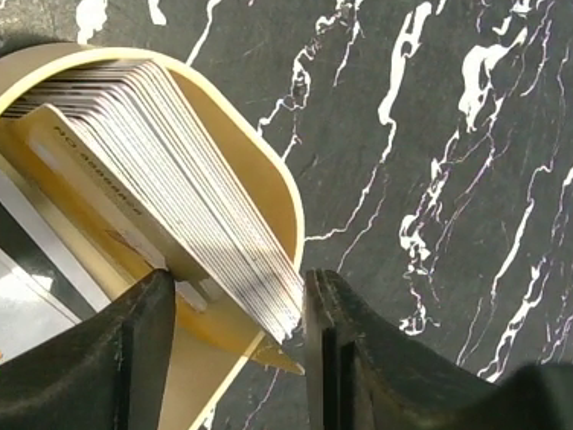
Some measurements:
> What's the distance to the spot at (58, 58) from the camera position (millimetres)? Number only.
121
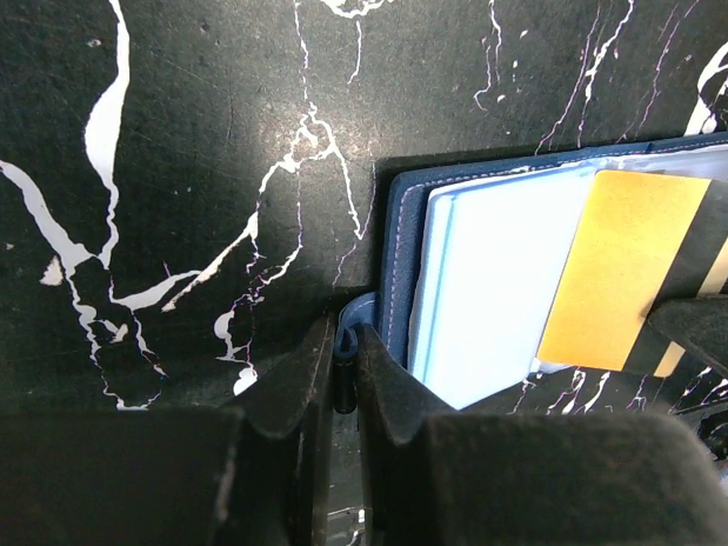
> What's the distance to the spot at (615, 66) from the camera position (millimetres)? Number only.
141
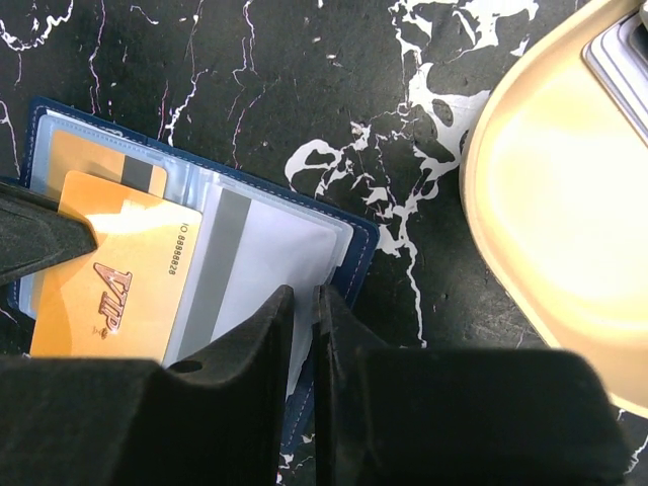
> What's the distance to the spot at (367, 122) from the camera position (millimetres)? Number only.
139
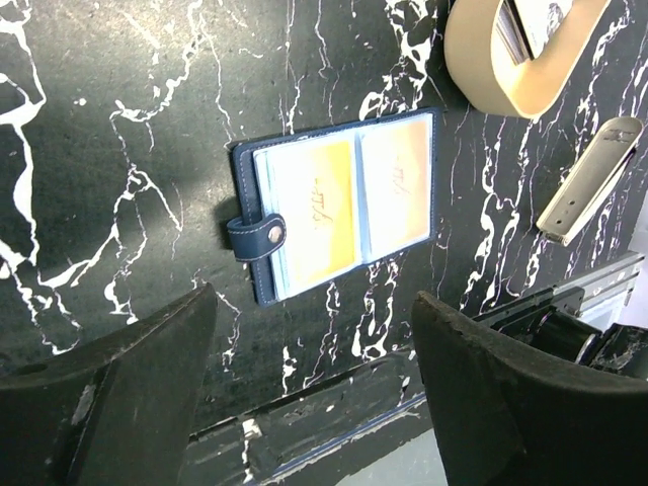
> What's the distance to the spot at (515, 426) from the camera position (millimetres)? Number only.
70
